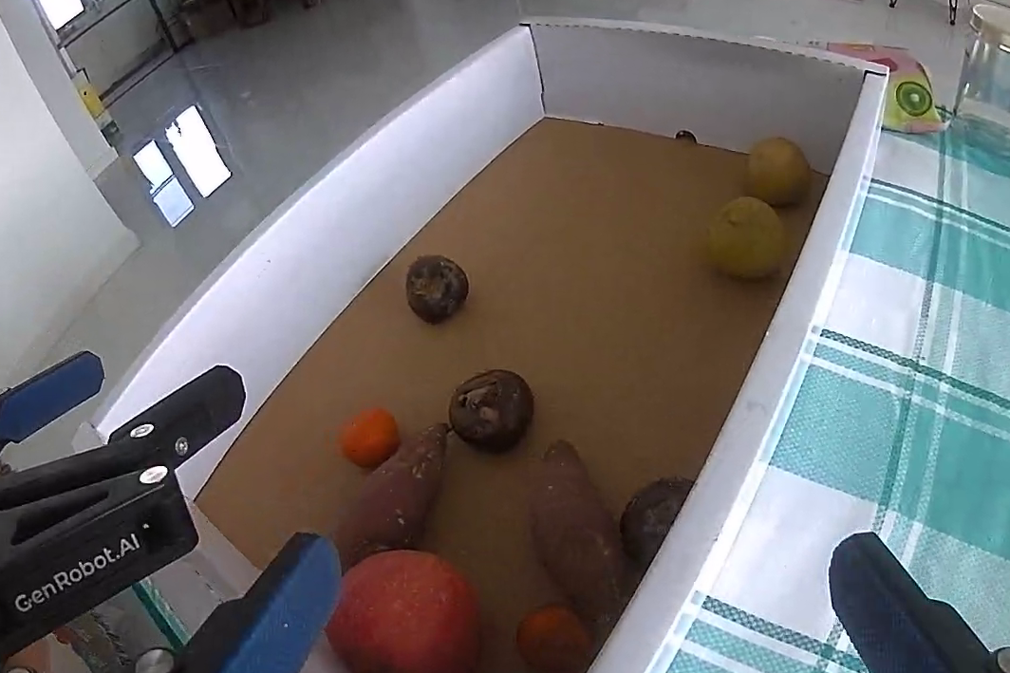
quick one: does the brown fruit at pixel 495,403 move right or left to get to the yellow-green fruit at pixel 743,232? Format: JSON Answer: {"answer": "right"}
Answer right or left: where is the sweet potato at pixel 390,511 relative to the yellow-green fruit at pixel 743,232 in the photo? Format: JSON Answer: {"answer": "left"}
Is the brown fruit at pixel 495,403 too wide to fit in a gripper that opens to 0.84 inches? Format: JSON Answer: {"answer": true}
